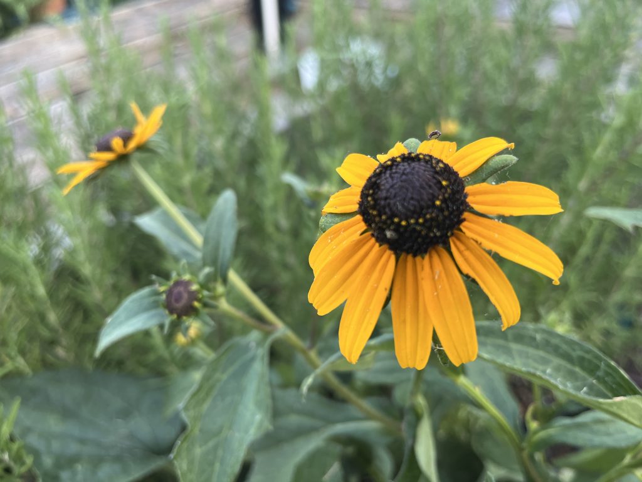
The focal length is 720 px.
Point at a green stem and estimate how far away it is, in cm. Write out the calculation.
Location: (261, 305)
Edge pixels: (130, 160), (398, 434)
Size in the image = sqrt((398 - 130)^2 + (434 - 160)^2) = 383 px
Real size ≈ 9.5 cm
Depth = focal length * real size / size in the image = 720 * 9.5 / 383 = 17.9 cm
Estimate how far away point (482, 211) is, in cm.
12.7
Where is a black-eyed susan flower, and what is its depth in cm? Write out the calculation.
Location: (424, 247)
Edge pixels: (320, 313), (541, 186)
Size in the image = sqrt((541 - 320)^2 + (313 - 186)^2) = 255 px
Real size ≈ 4.5 cm
Depth = focal length * real size / size in the image = 720 * 4.5 / 255 = 12.7 cm
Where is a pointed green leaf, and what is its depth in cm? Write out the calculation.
Location: (347, 366)
Edge pixels: (301, 383), (392, 341)
Size in the image = sqrt((392 - 301)^2 + (383 - 341)^2) = 100 px
Real size ≈ 2.1 cm
Depth = focal length * real size / size in the image = 720 * 2.1 / 100 = 15.1 cm
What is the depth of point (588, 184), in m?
0.22
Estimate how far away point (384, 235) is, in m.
0.13
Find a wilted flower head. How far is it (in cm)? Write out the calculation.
Location: (115, 145)
Edge pixels: (63, 191), (165, 106)
Size in the image = sqrt((165 - 63)^2 + (191 - 106)^2) = 133 px
Real size ≈ 3.3 cm
Depth = focal length * real size / size in the image = 720 * 3.3 / 133 = 17.9 cm
